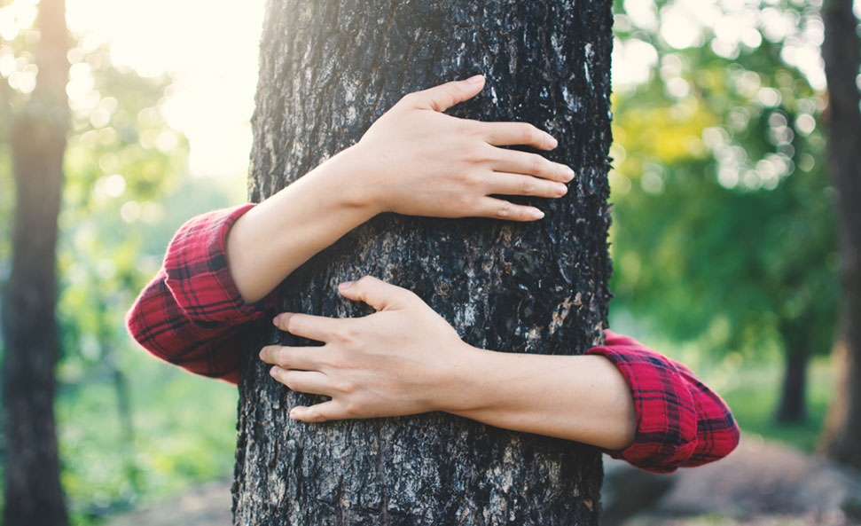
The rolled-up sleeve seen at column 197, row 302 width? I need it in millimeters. 135 mm
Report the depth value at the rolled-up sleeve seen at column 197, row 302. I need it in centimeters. 65.3 cm
